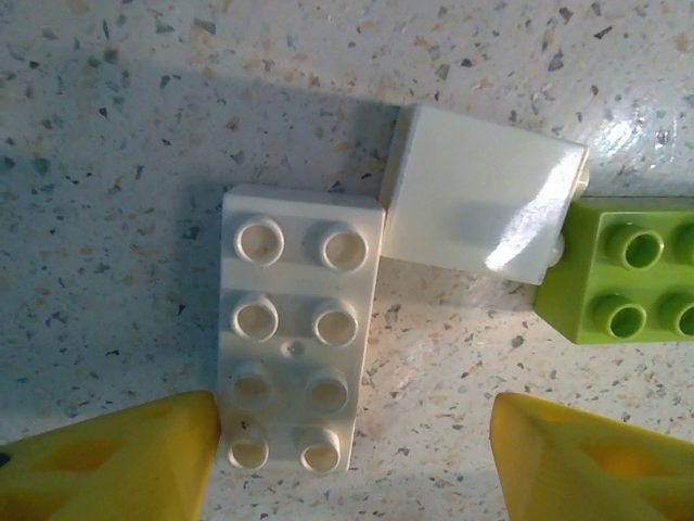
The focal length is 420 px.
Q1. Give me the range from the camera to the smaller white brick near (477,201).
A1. 88 millimetres.

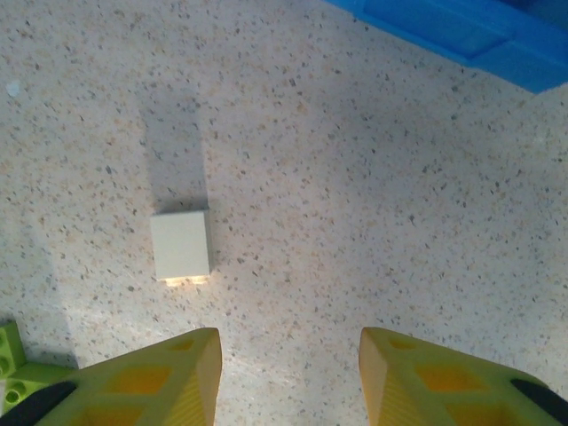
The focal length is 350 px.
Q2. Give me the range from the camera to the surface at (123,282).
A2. 216 millimetres.

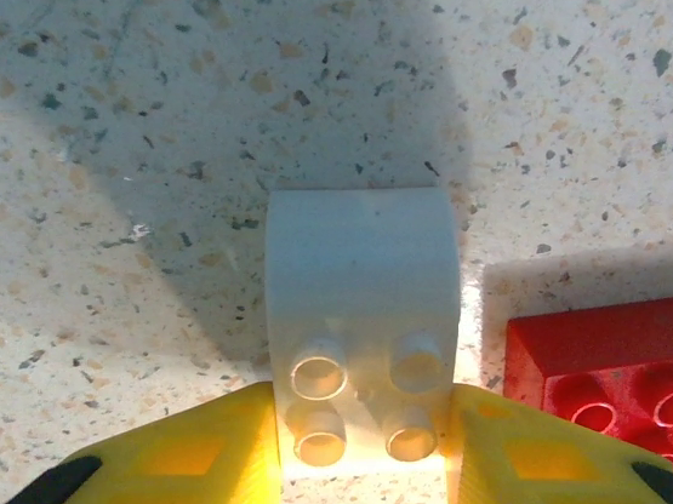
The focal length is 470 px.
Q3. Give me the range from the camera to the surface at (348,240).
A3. 80 millimetres.

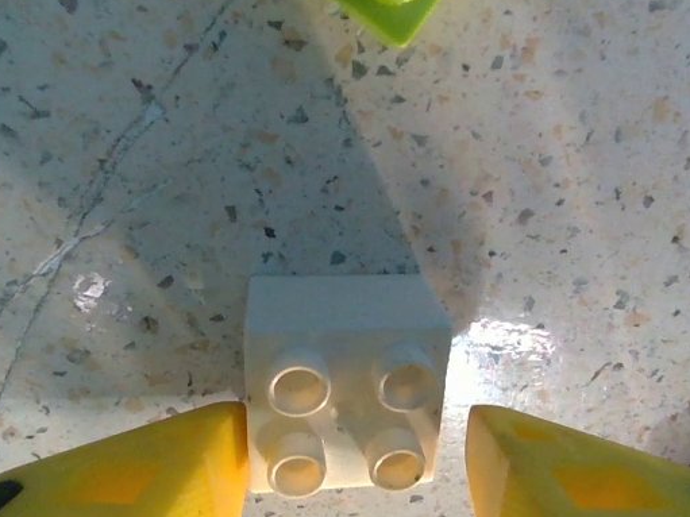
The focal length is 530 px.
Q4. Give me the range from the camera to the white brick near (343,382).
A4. 80 millimetres.

